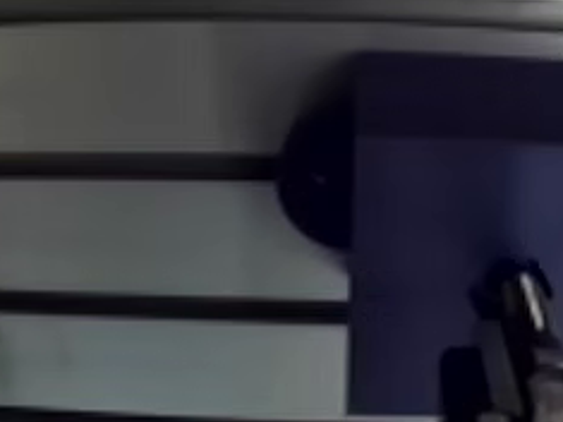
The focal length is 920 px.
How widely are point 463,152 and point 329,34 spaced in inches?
3.05

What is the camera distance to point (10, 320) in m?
0.310

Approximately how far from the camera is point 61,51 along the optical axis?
0.266 metres

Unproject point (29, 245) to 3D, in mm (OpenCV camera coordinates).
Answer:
(-83, 11, 295)

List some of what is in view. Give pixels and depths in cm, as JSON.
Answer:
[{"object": "slotted table", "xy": [53, 97], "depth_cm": 27.2}, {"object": "dark blue block", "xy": [504, 169], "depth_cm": 19.5}]

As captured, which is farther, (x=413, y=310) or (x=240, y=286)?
(x=240, y=286)

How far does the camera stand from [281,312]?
30.5 cm

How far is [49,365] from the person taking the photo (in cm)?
31.7

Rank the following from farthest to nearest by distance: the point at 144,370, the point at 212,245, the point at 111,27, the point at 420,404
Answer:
1. the point at 144,370
2. the point at 212,245
3. the point at 111,27
4. the point at 420,404

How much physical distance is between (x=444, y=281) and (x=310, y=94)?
8.2 centimetres

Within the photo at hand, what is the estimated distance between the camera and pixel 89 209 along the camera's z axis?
288 millimetres

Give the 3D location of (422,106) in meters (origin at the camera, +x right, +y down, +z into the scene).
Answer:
(0.033, -0.025, 0.214)

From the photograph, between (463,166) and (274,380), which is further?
(274,380)

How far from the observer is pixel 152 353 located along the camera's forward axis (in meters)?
0.311

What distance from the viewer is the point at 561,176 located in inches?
7.67

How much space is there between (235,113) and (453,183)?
0.091 meters

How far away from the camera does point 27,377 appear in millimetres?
320

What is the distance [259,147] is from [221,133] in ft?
0.040
